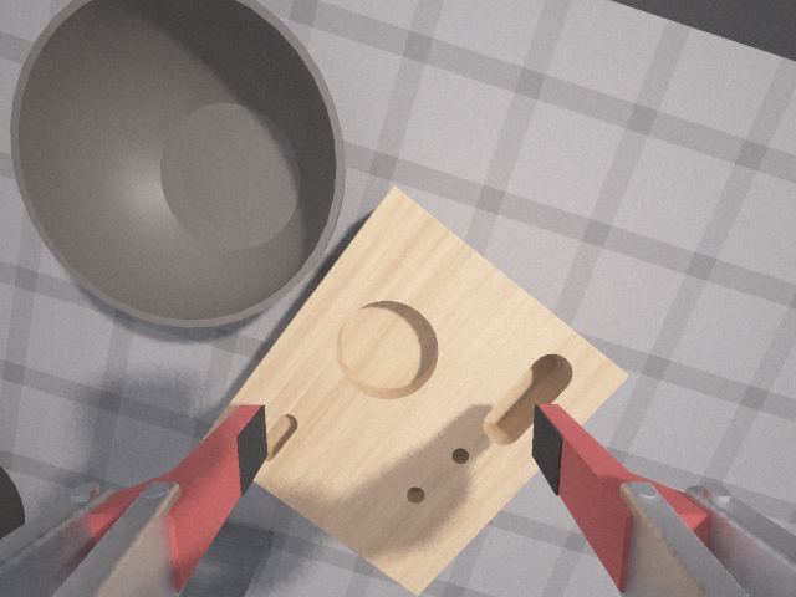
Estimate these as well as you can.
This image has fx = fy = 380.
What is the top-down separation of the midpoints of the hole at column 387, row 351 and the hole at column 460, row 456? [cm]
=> 5.5
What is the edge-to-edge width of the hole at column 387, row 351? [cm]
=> 4.1
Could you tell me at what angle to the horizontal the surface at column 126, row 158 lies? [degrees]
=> 47
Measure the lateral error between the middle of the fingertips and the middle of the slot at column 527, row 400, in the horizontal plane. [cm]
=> 5.1
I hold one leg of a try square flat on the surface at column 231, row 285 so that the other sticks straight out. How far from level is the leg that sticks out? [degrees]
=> 35
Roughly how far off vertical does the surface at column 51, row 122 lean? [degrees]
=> 17
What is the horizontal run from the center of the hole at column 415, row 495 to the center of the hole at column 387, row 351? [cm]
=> 6.6
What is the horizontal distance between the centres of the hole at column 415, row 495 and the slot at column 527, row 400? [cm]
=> 6.3
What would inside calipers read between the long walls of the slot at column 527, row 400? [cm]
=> 1.7
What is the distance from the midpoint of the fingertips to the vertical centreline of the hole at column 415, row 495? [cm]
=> 4.6
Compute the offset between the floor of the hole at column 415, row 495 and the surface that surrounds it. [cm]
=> 0.7
